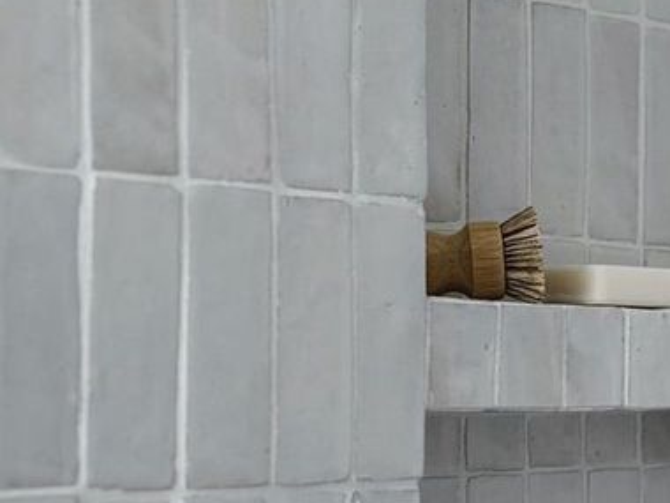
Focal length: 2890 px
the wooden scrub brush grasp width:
4 cm.
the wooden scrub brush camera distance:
161 cm.
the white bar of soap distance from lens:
166 cm.
